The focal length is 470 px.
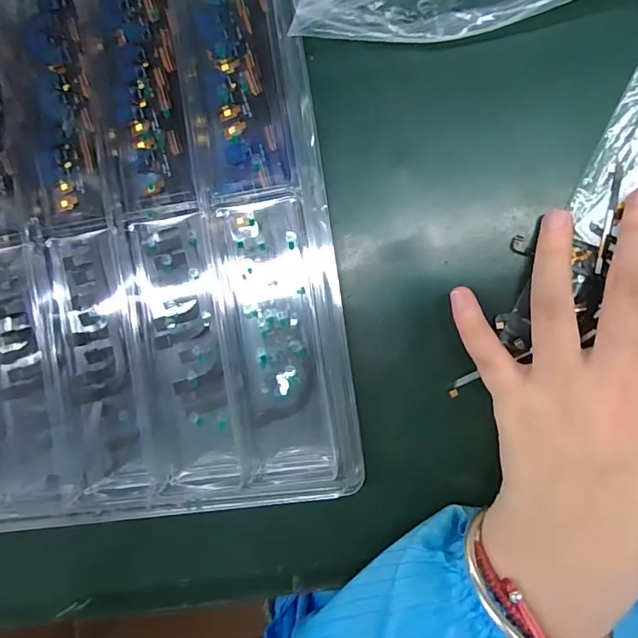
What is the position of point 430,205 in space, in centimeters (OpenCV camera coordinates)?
(5.2, -5.3, 21.3)

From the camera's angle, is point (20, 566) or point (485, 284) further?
point (20, 566)

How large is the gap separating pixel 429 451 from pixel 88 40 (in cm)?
25.2

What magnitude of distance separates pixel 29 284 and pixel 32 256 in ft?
0.042

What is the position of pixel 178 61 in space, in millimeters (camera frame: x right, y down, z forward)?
(-64, -119, 216)

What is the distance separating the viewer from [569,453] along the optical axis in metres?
0.174

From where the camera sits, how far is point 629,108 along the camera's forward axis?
0.625 ft

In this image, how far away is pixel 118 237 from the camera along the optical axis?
219 mm

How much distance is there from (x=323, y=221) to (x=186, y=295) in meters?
0.072

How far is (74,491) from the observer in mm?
232

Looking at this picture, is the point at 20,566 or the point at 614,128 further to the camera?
the point at 20,566

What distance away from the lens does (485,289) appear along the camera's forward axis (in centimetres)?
21.0

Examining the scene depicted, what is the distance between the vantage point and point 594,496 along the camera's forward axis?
16.7 centimetres

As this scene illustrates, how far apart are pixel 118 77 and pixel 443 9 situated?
0.491 feet

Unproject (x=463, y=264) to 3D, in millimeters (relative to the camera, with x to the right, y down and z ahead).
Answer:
(67, -26, 212)

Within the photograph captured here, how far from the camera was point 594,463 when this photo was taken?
0.554 ft

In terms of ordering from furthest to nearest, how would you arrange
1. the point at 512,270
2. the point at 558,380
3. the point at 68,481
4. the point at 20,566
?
the point at 20,566
the point at 68,481
the point at 512,270
the point at 558,380

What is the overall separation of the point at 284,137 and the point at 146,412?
141 mm

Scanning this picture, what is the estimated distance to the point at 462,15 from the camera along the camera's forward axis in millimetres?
199

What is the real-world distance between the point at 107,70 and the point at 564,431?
9.91 inches

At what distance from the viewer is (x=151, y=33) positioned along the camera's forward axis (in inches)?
8.56

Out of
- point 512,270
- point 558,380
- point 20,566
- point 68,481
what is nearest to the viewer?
point 558,380

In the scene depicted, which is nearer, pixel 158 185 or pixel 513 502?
pixel 513 502
